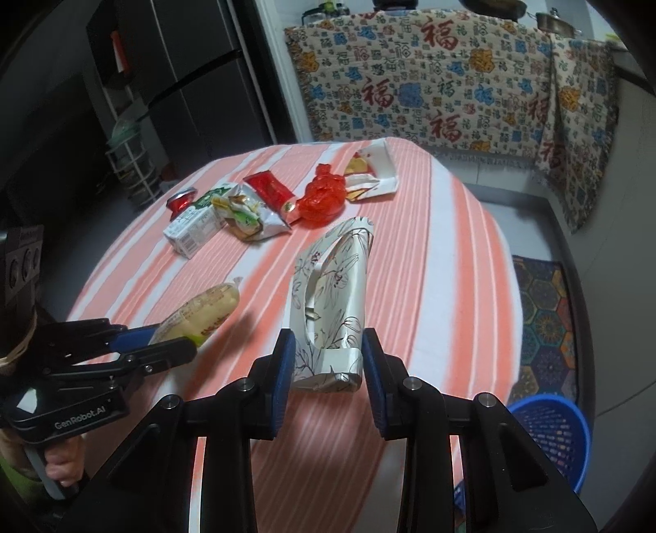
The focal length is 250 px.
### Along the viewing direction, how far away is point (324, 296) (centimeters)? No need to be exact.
12 cm

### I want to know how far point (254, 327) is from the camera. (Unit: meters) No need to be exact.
0.20 m

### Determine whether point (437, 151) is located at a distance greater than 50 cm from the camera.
Yes

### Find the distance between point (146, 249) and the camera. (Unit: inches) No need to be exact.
13 in

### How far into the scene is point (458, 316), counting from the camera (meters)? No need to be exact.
0.16 m

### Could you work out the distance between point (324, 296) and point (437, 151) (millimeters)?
951 mm

